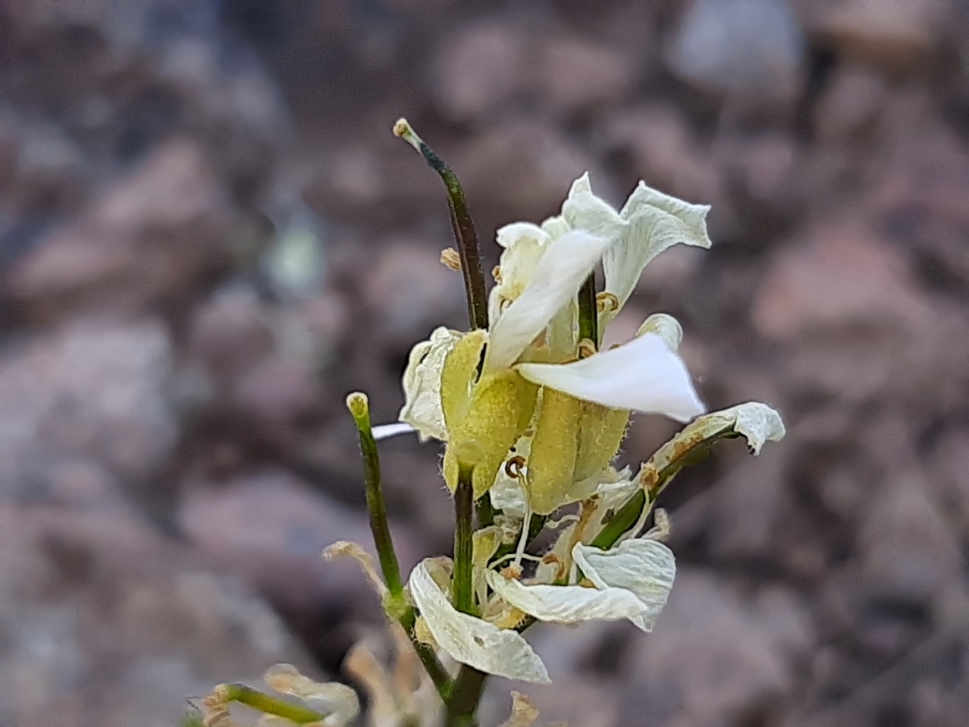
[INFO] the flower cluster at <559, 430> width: 1.7 cm
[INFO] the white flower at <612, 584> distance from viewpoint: 7.4 cm
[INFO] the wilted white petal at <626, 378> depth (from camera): 6.9 cm
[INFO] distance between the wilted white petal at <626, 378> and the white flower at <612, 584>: 1.1 cm
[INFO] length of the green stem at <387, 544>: 1.5 cm
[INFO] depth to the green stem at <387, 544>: 7.8 cm
